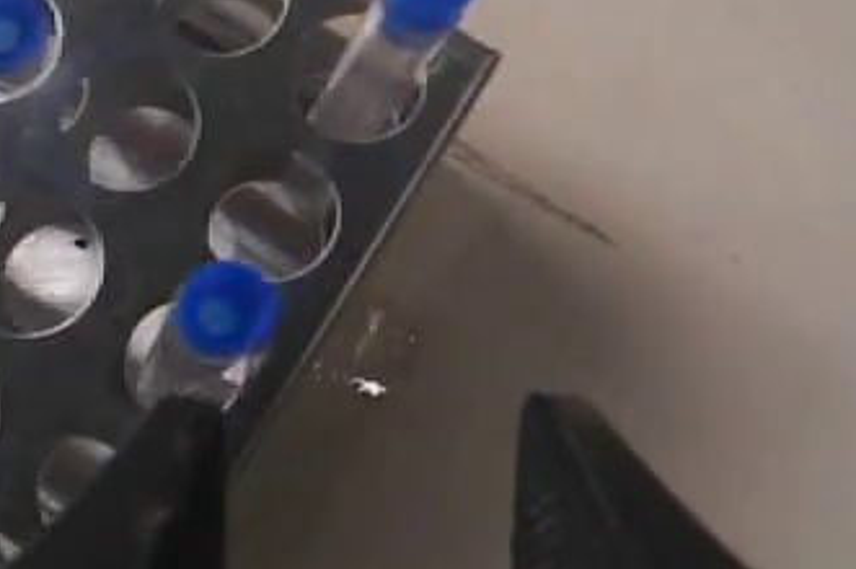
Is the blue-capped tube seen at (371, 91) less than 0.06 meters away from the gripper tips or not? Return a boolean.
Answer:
false
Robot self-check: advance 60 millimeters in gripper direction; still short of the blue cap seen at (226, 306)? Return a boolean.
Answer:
false
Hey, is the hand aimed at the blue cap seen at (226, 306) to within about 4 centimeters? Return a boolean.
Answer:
true
